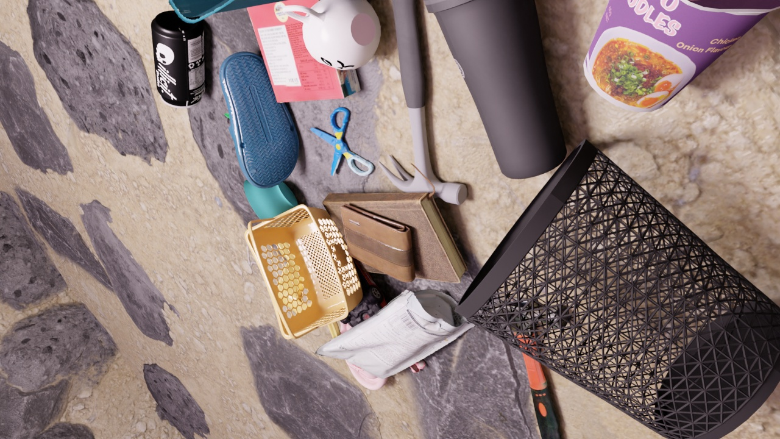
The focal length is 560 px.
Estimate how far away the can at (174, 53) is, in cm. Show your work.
Endpoints: (173, 11), (177, 106)
True size ≈ 16.2 cm
Apparent size = √((177 − 173)² + (106 − 11)²) = 95 px
Depth = focal length × true size ÷ apparent size = 560 × 16.2 ÷ 95 = 95.5 cm
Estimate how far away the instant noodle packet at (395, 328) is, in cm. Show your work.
Endpoints: (316, 352), (473, 325)
True size ≈ 26.4 cm
Apparent size = √((473 − 316)² + (352 − 325)²) = 159 px
Depth = focal length × true size ÷ apparent size = 560 × 26.4 ÷ 159 = 93.0 cm
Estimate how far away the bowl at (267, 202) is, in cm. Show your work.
Endpoints: (247, 200), (297, 200)
True size ≈ 8.7 cm
Apparent size = 297 − 247 = 50 px
Depth = focal length × true size ÷ apparent size = 560 × 8.7 ÷ 50 = 97.4 cm
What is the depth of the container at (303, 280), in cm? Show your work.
Endpoints: (285, 211), (328, 324)
True size ≈ 18.6 cm
Apparent size = √((328 − 285)² + (324 − 211)²) = 121 px
Depth = focal length × true size ÷ apparent size = 560 × 18.6 ÷ 121 = 86.1 cm
